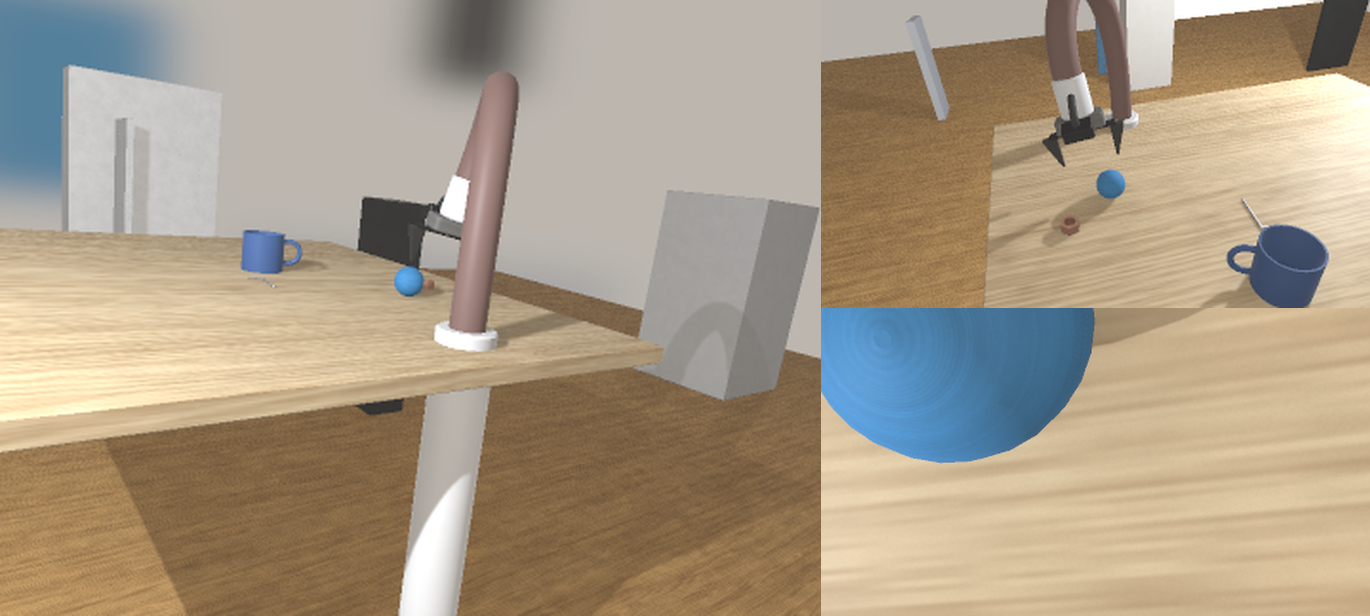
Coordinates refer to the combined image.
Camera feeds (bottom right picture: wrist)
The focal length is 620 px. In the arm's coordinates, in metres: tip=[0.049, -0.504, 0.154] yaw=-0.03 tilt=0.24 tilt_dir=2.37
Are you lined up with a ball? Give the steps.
Ball: pixel (946, 317)
Spot straight below the gripper: (1138, 458)
Gap right in the image ≈ -0.025 m
Gap up in the image ≈ 0.040 m
Image right, in the arm's axes = (cos(yaw), sin(yaw)) = (cos(-0.03), sin(-0.03)) = (1.000, -0.030)
Image up, in the arm's axes = (-sin(yaw), cos(yaw)) = (0.030, 1.000)
Move = gap right × image right + gap up × image up = -0.025 × (1.000, -0.030) + 0.040 × (0.030, 1.000) = (-0.024, 0.041) m
New position = tip + move = (0.049, -0.504) + (-0.024, 0.041) = (0.025, -0.463) m
Distance to move = √((-0.024)² + 0.041²) = 0.048 m
Lined up (within 0.02 m)? 0.048 ≥ 0.02, so no
